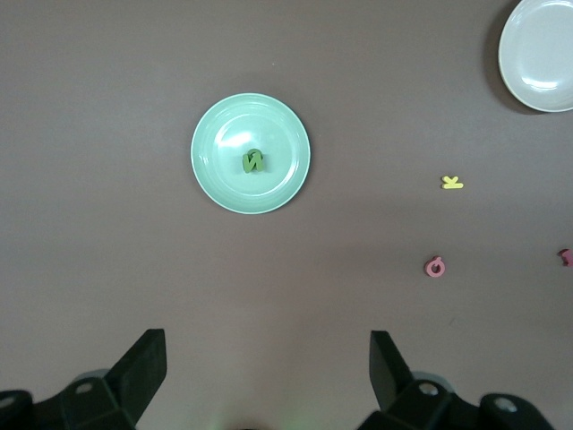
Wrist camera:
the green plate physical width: 19.9 cm.
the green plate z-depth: 59.9 cm.
